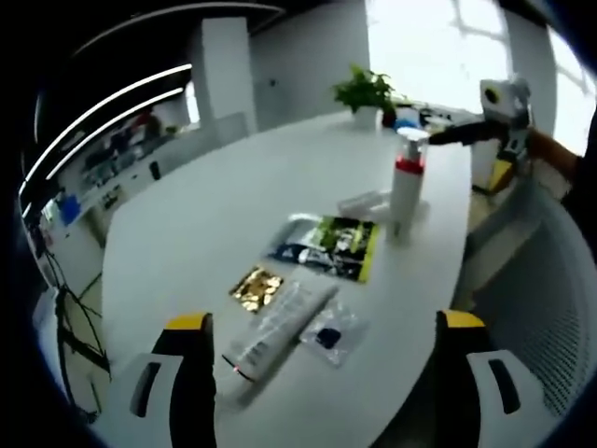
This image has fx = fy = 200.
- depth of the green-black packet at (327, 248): 28.9 cm
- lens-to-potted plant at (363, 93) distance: 84.6 cm
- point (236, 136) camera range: 170.0 cm
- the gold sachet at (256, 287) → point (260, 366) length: 11.5 cm
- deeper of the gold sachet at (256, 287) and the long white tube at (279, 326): the gold sachet
